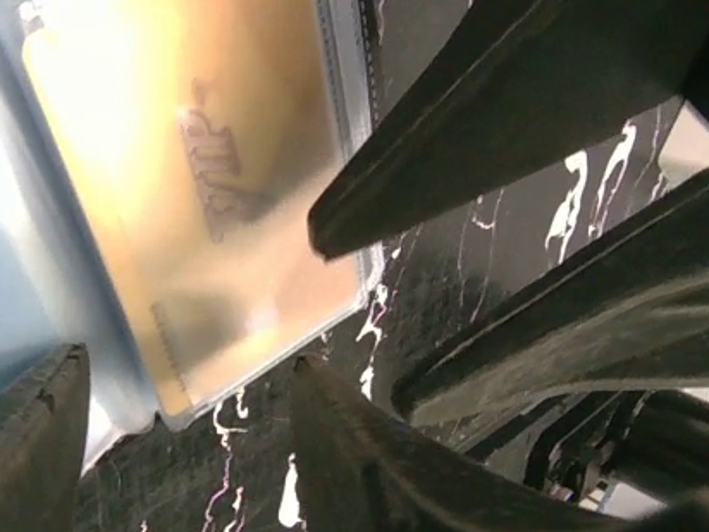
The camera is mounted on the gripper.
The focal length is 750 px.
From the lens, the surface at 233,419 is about 19.4cm away.
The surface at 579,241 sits 33.7cm from the camera.
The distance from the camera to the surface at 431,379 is 11.7cm.
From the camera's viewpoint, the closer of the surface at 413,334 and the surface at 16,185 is the surface at 16,185.
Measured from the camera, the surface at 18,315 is 11.9cm away.
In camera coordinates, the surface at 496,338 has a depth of 11.1cm.
